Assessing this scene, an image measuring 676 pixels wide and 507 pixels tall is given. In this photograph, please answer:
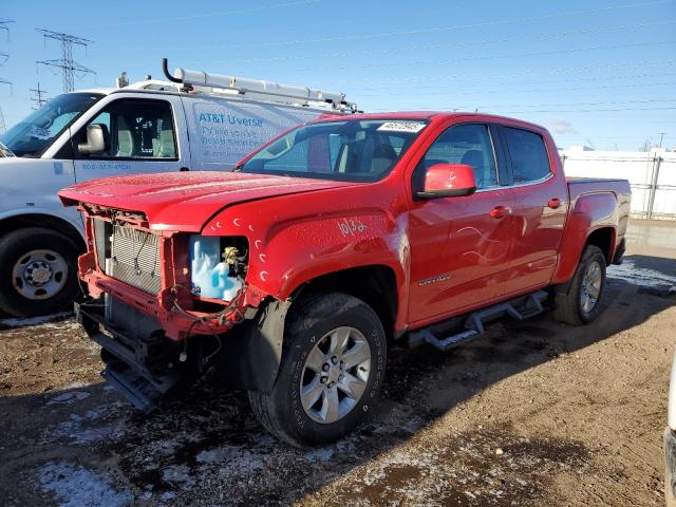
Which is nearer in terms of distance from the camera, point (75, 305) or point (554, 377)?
point (75, 305)

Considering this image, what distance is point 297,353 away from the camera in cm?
281

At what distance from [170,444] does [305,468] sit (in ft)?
2.68

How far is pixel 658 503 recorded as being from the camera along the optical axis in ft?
9.05

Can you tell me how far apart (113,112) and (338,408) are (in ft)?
13.8

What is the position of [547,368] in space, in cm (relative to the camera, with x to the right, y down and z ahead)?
(180, 98, 455)

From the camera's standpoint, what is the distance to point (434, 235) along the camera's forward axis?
352 centimetres

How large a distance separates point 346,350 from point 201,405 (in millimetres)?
1131

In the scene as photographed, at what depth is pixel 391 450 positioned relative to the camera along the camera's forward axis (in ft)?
10.2

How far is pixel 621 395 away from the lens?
406 centimetres

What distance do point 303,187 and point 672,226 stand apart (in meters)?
18.4

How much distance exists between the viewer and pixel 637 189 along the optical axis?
67.4 feet

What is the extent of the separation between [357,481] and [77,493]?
1.40 meters

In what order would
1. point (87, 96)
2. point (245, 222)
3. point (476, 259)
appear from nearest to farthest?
point (245, 222)
point (476, 259)
point (87, 96)

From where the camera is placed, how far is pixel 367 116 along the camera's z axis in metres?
4.20

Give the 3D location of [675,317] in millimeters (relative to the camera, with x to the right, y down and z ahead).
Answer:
(3984, 754, 6273)

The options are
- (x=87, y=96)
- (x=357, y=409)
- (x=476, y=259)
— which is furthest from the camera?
(x=87, y=96)

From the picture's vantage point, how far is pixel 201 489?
2686 millimetres

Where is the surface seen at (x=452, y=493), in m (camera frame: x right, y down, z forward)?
(0.59, 1.24, 2.75)

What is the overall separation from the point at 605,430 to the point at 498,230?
5.10ft

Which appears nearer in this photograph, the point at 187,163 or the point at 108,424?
the point at 108,424

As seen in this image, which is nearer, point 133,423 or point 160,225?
point 160,225

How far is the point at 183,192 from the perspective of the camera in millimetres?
2814
